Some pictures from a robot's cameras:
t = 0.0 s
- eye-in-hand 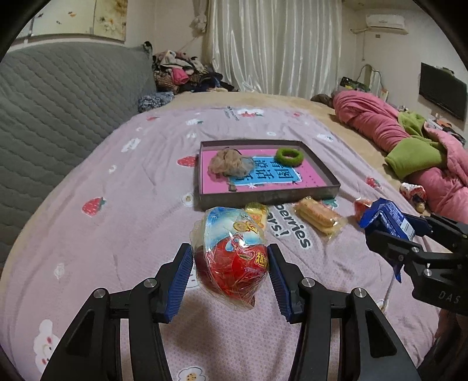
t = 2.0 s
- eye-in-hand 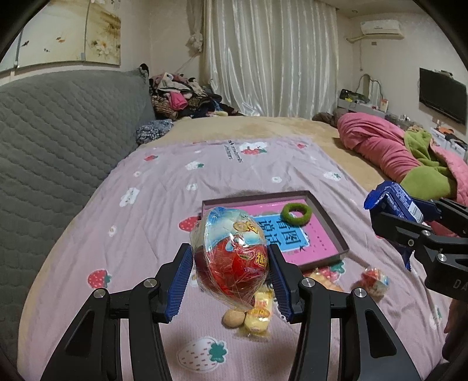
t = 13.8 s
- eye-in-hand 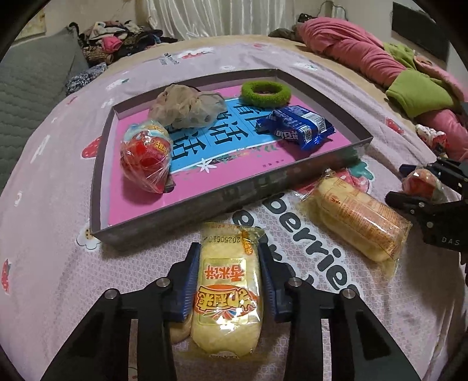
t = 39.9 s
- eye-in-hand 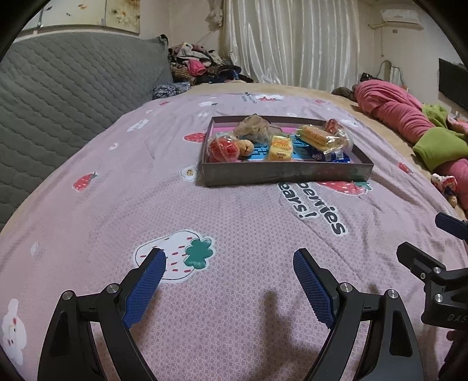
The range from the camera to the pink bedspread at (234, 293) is 13 centimetres.
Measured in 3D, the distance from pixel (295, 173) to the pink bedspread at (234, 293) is 19 centimetres.
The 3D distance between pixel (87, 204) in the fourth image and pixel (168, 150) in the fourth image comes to 19 centimetres.
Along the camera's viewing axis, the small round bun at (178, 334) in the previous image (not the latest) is 8 centimetres out.
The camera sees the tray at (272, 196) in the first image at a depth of 33 centimetres.
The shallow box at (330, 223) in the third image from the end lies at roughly 39 centimetres from the camera.
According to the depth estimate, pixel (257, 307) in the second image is 25 centimetres from the camera.
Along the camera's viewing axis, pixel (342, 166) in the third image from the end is 68 centimetres out.
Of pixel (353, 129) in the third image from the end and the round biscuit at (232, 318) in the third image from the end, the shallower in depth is the round biscuit at (232, 318) in the third image from the end.
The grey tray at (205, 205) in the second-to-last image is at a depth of 13 centimetres.
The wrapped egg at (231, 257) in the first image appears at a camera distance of 9 centimetres.
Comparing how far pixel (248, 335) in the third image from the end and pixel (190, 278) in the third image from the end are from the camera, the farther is pixel (190, 278) in the third image from the end.
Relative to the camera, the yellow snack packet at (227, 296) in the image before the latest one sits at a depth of 9 centimetres.
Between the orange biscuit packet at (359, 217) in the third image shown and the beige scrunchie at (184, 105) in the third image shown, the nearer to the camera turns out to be the orange biscuit packet.
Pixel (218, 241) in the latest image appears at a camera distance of 18 centimetres.
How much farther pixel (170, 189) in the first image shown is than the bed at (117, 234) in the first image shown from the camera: 10 centimetres.
